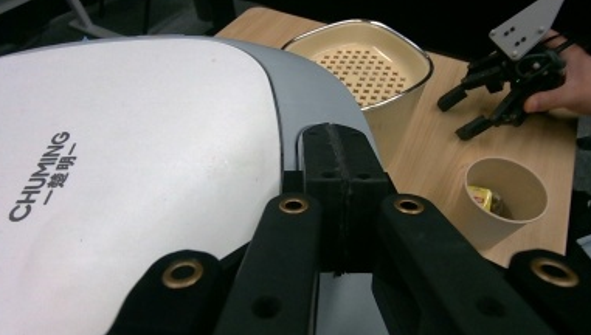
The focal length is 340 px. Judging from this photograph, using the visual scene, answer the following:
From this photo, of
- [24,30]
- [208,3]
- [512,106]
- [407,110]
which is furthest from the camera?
[24,30]

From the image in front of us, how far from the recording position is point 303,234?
0.068 metres

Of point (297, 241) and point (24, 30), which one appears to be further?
point (24, 30)

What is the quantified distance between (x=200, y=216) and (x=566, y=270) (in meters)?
0.095

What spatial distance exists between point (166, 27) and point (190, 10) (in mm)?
211

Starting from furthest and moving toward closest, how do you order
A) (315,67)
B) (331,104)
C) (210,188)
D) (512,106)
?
(512,106) > (315,67) > (331,104) > (210,188)

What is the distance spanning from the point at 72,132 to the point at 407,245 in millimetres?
130

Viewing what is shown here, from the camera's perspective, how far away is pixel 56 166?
121 mm

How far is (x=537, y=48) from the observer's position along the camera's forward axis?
0.356 metres

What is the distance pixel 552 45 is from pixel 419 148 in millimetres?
183

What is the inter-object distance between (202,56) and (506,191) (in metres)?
0.329

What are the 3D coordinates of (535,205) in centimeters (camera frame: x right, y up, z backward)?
(22.6, -3.6, -30.7)

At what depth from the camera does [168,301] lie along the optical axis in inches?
2.17

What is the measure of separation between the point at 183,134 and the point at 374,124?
0.238 meters

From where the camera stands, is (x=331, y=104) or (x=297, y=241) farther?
(x=331, y=104)

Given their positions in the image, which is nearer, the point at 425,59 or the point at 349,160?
the point at 349,160

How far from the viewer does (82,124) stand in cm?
13.4

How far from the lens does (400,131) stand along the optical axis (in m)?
0.376

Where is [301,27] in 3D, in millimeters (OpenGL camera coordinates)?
(12, 271, -646)

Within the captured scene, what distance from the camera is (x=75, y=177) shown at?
0.118 m

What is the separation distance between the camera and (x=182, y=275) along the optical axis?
6.2 centimetres

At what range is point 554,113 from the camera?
1.545ft

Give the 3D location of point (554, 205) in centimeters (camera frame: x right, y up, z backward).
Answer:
(30.4, -4.5, -38.2)
